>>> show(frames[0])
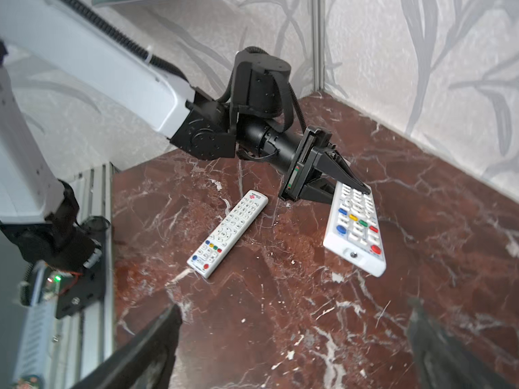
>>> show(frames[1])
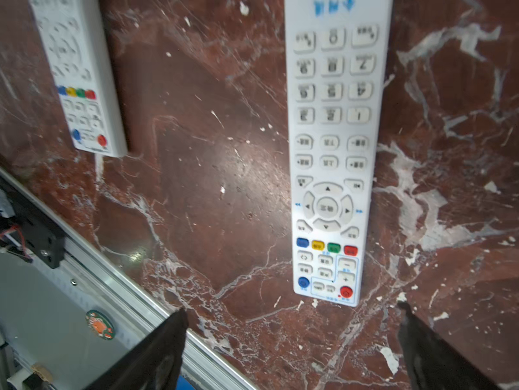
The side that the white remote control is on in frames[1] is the left.
